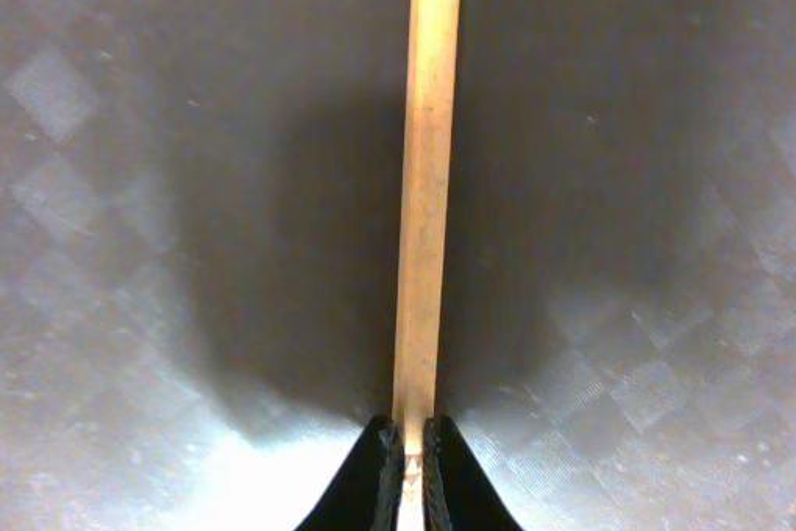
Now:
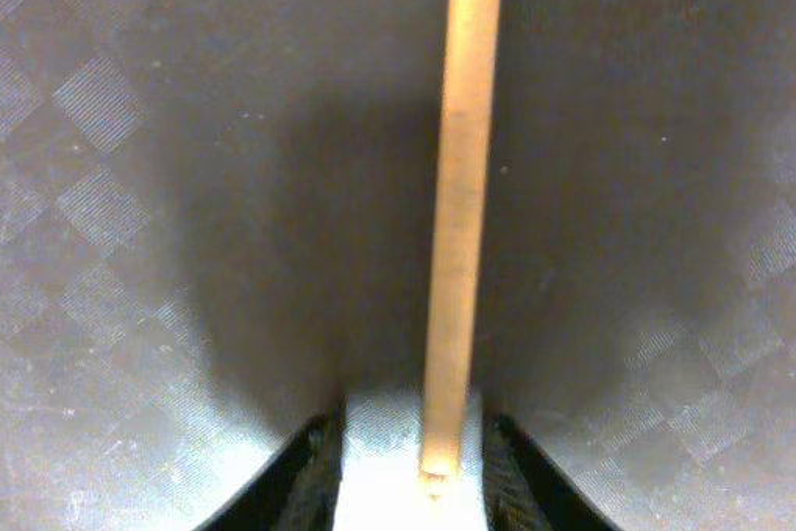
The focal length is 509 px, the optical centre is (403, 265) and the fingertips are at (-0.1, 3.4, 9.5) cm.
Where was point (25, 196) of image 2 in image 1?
out of view
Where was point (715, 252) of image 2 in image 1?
[647, 228]
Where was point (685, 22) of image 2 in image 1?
[608, 11]
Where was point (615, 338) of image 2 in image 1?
[555, 312]
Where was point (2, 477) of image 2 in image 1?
out of view
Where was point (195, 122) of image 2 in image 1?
[147, 111]
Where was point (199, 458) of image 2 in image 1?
[158, 438]
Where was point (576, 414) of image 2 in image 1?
[521, 387]
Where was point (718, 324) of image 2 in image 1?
[653, 297]
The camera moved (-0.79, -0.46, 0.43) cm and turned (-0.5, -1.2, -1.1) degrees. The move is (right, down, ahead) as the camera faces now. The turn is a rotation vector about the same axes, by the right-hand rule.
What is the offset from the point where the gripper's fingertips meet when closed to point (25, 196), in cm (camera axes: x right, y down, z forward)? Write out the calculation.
Same point in image 1: out of view, so can't triangulate
Estimated depth ~ 8.6 cm
Right of the camera = (x - centre x) * depth / focal length = (25 - 403) * 8.6 / 509 = -6.4 cm
Down from the camera = (y - centre y) * depth / focal length = (196 - 265) * 8.6 / 509 = -1.2 cm
From the fingertips = (right, down, depth) - fingertips = (-6.4, -1.2, 8.6) - (-0.1, 3.4, 9.5) = (-6.3, -4.6, -0.9) cm
Is that point where the fingertips would close? no
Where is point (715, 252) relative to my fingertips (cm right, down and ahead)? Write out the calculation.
Same point in image 1: (647, 228)
Lens distortion: small
With the camera's turn undone = (647, 228) rotated by (0.5, 1.2, 1.1) degrees = (661, 228)
Shift in x = 661 - 715 = -54 px
Pixels from centre = 661 - 403 = 258 px
Depth = (focal length * move right - pixels from centre * move ahead) / shift = (509 * (-0.79) - 258 * 0.43) / (-54) = (-402.11 - 110.94) / (-54) = -513.05 / (-54) = 9.5 cm
Right of the camera = (x - centre x) * depth / focal length = (715 - 403) * 9.5 / 509 = 5.8 cm
Down from the camera = (y - centre y) * depth / focal length = (252 - 265) * 9.5 / 509 = -0.2 cm
From the fingertips = (right, down, depth) - fingertips = (5.8, -0.2, 9.5) - (-0.1, 3.4, 9.5) = (5.9, -3.6, 0.0) cm
Is that point where the fingertips would close? no
